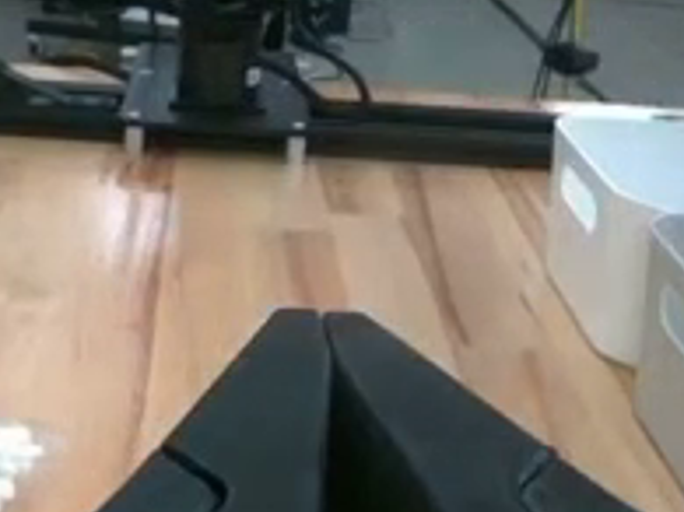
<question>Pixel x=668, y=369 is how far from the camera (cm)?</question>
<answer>45.4 cm</answer>
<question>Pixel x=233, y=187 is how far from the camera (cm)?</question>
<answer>66.8 cm</answer>
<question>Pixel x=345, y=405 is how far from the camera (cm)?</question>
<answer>8.6 cm</answer>
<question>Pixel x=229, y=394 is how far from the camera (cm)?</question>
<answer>8.4 cm</answer>
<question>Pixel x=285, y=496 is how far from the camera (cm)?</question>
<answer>6.9 cm</answer>
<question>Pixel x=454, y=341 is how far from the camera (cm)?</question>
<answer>51.9 cm</answer>
